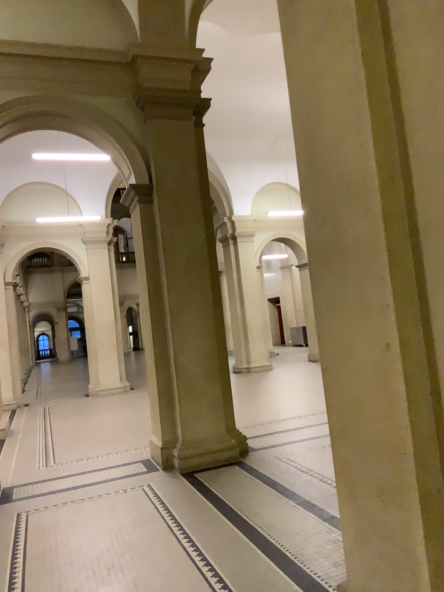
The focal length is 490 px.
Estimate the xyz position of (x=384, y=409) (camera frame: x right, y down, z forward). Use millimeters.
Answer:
(596, 438, 1798)

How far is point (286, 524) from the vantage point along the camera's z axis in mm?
3568

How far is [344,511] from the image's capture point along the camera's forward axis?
209 cm

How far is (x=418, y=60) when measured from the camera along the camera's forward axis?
64.3 inches

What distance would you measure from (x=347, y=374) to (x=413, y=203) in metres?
0.72

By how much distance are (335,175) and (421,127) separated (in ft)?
1.31

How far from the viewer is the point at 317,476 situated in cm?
453

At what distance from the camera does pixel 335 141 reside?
1.95m

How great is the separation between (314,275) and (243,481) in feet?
10.2

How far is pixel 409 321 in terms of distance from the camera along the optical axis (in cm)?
173

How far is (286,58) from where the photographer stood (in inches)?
87.0

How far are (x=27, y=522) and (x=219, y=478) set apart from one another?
1.74 m

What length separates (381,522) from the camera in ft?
6.07

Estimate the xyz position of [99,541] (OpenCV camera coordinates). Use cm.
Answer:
(-90, 187, 365)

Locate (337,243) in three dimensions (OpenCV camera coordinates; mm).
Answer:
(473, -190, 1993)

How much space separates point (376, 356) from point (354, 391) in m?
0.22

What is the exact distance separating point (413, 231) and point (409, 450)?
0.76 metres

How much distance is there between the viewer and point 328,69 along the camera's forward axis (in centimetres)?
196
